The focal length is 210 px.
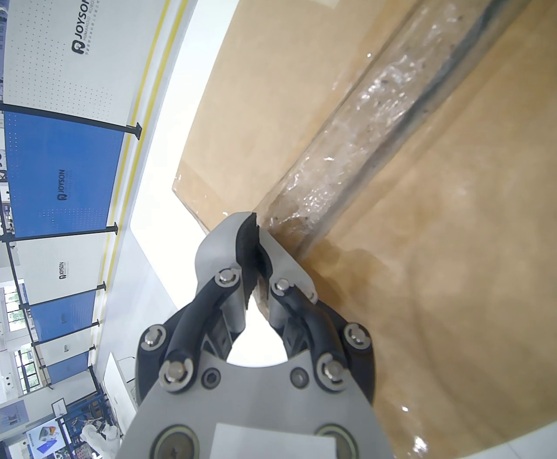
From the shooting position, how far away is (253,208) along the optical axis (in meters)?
0.137

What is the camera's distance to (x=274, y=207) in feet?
0.417

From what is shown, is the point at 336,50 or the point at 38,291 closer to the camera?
the point at 336,50

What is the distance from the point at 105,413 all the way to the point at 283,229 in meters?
5.934

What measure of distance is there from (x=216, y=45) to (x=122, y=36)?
208.7 cm

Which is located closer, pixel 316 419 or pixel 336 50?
pixel 316 419

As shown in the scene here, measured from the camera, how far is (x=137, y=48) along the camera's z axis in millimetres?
1692

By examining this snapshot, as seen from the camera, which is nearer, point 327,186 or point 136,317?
point 327,186

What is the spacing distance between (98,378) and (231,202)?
6.527 m

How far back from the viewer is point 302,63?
104 mm

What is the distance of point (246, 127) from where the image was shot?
130 mm

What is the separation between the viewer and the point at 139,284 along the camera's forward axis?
2.585 meters

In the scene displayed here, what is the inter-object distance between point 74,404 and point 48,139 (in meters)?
5.267

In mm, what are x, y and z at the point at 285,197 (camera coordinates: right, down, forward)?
(13, -20, 122)

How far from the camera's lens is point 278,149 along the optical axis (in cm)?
12.1

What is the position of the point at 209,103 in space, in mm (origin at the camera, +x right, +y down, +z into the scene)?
(-38, -89, 142)

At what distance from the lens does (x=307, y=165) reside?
0.365 ft

